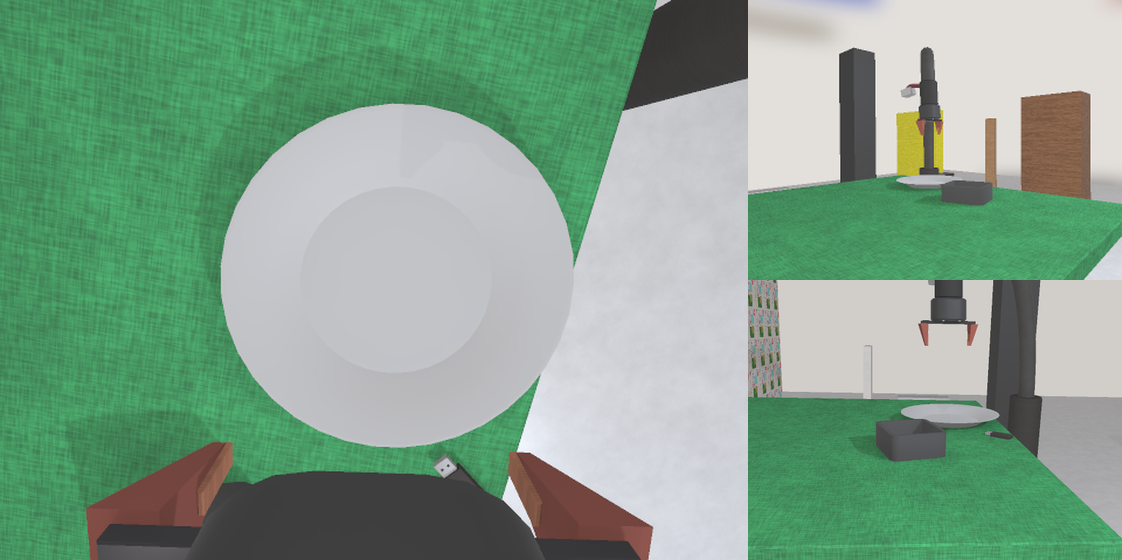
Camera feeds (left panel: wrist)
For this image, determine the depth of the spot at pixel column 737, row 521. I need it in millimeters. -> Estimated at 1044 mm.
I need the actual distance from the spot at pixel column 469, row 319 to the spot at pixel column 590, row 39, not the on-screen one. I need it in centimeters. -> Just about 18.2 cm.
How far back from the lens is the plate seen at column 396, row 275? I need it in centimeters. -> Somewhere near 29.8 cm.
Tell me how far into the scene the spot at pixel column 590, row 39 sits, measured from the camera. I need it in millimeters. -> I'd estimate 271 mm.
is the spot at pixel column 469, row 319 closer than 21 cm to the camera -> No.
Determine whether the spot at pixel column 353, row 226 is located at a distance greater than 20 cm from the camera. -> Yes.
